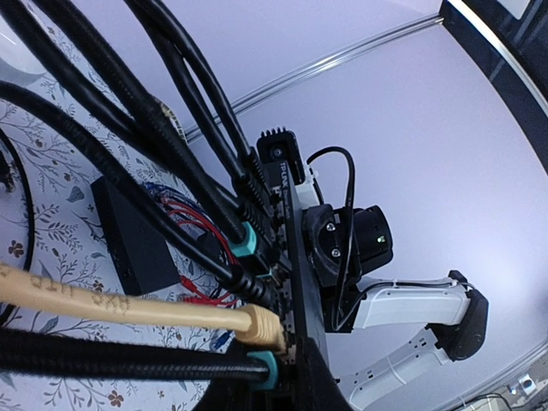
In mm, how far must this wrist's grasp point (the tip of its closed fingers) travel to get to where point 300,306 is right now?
24

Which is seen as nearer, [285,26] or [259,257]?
[259,257]

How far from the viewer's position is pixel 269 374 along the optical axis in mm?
68

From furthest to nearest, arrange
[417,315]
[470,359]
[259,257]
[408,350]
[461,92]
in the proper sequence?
[461,92], [470,359], [408,350], [417,315], [259,257]

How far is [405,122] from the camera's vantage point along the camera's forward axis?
73.8 centimetres

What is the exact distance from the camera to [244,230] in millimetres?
102

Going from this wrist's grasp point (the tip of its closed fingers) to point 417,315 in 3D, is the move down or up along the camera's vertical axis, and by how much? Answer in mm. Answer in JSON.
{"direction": "down", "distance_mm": 104}

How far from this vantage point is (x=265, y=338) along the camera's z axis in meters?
0.077

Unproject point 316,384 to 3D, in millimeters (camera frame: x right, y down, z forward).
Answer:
(11, 46, 63)

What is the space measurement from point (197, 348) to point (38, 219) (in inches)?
11.25

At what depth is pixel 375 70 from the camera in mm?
786

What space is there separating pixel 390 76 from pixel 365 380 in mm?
791

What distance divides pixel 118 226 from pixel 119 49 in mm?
412

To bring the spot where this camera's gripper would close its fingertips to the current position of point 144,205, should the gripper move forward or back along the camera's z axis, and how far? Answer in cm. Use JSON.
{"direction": "back", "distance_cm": 2.2}

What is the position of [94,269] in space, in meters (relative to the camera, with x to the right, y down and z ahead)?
(-0.199, 0.076, 0.282)

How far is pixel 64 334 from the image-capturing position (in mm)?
202

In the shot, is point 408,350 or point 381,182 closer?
point 408,350

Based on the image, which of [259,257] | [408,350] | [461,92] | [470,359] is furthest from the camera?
[461,92]

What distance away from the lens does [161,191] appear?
508 millimetres

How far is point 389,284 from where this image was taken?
357mm

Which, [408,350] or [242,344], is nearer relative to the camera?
[242,344]

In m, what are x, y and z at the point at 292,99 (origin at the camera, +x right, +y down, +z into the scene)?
(0.063, -0.303, 0.832)

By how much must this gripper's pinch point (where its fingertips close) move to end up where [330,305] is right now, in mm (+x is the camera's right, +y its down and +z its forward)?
(67, 66, 220)

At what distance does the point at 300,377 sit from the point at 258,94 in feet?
2.812

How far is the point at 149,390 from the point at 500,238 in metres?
0.836

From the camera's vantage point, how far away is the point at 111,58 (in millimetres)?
56

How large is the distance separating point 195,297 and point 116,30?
522 millimetres
